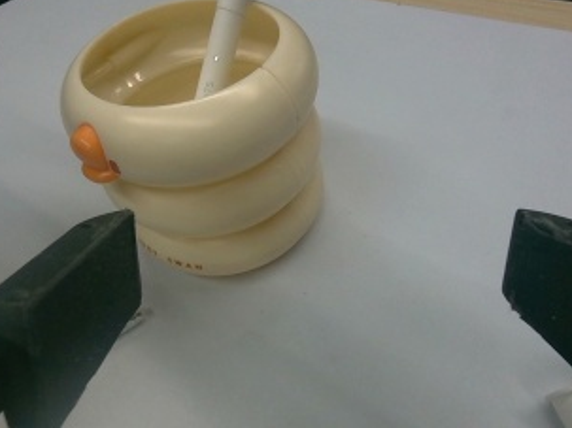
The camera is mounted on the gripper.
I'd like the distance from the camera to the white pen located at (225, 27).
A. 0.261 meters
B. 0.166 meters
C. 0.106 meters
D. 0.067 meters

B

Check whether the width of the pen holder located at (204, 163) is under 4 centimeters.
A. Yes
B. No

B

